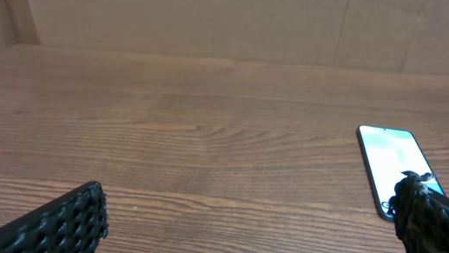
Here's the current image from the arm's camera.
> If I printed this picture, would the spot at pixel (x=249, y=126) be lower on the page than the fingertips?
No.
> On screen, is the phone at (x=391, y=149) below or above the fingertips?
In the image, the phone at (x=391, y=149) is above the fingertips.
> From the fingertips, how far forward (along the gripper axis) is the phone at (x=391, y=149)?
About 23.0 cm, forward only.
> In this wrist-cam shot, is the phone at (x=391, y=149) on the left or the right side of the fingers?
It's right for the phone at (x=391, y=149).
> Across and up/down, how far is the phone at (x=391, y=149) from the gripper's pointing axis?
It's 19.6 cm to the right and 15.2 cm down.
